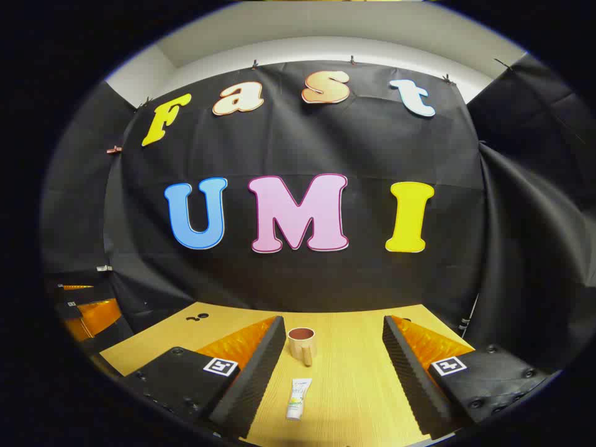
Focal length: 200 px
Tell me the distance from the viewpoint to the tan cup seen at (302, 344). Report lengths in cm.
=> Measured from the camera, the tan cup seen at (302, 344) is 42 cm away.
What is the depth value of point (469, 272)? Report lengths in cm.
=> Point (469, 272) sits 60 cm from the camera.
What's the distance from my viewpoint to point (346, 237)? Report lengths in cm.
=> The camera sees point (346, 237) at a depth of 70 cm.
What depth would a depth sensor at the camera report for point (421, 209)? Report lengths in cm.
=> Along the camera's viewing axis, point (421, 209) is 64 cm out.
